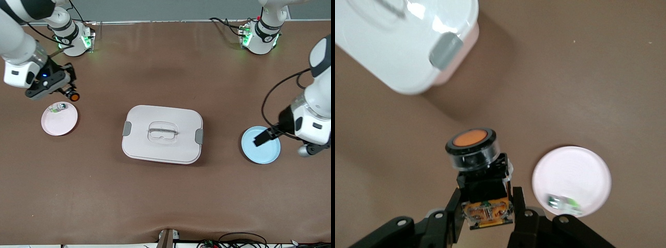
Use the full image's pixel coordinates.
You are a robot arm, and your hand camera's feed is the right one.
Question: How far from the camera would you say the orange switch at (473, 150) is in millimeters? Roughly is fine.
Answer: about 123 millimetres

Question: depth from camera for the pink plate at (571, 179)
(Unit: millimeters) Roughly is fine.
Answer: about 505 millimetres

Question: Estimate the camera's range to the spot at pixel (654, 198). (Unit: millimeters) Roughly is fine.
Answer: about 490 millimetres

